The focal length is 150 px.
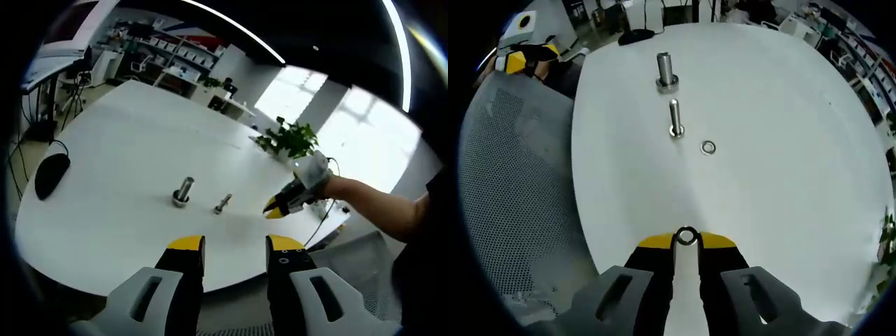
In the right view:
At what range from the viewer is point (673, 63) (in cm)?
24.7

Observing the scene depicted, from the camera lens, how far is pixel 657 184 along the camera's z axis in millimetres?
173

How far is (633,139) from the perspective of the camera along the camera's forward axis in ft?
0.634

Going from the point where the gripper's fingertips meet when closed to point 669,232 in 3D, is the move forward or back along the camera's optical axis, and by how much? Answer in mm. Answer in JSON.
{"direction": "forward", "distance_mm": 28}

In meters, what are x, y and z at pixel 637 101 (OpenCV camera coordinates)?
(-0.070, -0.109, 0.216)

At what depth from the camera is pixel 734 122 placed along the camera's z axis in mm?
195

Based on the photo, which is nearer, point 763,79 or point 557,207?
point 557,207

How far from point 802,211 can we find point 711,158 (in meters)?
0.155

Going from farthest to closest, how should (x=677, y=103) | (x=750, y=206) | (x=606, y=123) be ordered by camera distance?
(x=606, y=123) > (x=750, y=206) > (x=677, y=103)

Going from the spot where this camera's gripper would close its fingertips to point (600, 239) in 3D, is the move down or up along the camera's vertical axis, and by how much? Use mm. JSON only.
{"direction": "down", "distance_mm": 36}

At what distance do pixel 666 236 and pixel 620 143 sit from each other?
0.481 ft

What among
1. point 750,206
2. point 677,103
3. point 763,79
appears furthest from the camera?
point 763,79

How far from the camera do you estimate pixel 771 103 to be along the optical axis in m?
0.206

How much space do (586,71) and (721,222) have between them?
46.1cm

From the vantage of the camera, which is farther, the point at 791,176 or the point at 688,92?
the point at 688,92

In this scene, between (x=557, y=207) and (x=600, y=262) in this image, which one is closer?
(x=600, y=262)

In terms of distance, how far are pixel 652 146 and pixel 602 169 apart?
75mm

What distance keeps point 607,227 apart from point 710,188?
136 mm

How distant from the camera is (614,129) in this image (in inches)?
7.92

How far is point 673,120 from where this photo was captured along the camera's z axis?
0.159 meters

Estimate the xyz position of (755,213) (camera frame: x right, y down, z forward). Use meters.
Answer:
(0.089, 0.054, 0.156)

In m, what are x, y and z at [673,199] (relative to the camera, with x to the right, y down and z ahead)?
(-0.008, 0.035, 0.167)

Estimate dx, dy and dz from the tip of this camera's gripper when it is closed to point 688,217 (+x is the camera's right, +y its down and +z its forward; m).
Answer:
(-0.003, 0.000, 0.032)

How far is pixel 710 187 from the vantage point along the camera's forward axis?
0.169 m

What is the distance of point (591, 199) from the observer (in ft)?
0.560

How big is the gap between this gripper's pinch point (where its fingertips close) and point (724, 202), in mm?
55

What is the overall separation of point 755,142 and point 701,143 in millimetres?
76
